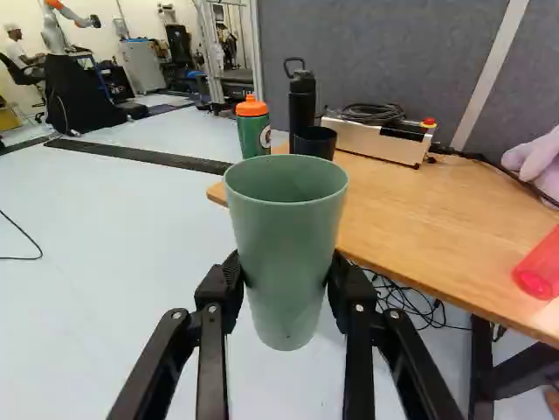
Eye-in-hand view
- What distance is the black cup at (x=314, y=143) from the camera at?
- About 38.6 cm.
- Now find how far the black cup at (x=314, y=143) is from the black bottle at (x=301, y=98).
- 21.8 cm or so.
- Relative to the camera, is the black bottle at (x=301, y=98) nearer than the metal box at (x=376, y=141)? Reply YES or NO.
- YES
- Which is closer to the camera if you compare the spot at pixel (x=198, y=388) and the spot at pixel (x=118, y=283)?
- The spot at pixel (x=198, y=388).
